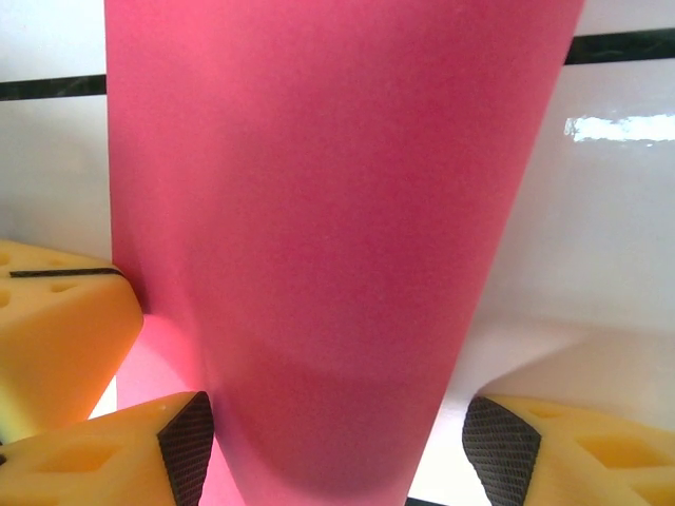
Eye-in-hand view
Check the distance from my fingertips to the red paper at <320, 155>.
5.7 centimetres
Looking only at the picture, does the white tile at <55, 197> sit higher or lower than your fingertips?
higher
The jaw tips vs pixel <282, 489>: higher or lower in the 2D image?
higher
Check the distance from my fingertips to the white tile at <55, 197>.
8.6 centimetres
